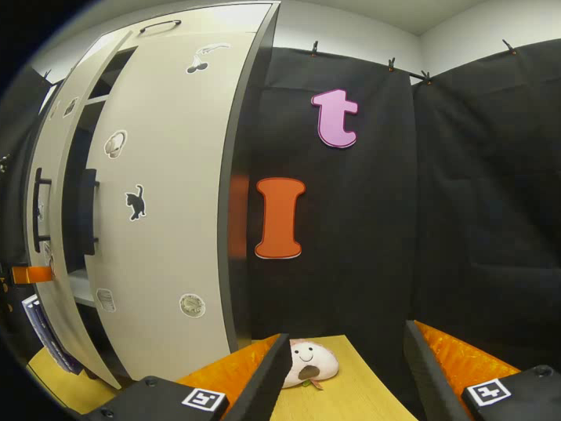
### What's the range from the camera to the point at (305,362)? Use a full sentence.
Seen from the camera, the point at (305,362) lies at a depth of 57.0 cm.

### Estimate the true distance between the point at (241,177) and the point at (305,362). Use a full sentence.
Measured in 3D, the distance from the point at (241,177) to the point at (305,362) is 57.7 cm.

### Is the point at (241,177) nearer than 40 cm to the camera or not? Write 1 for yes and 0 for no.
0

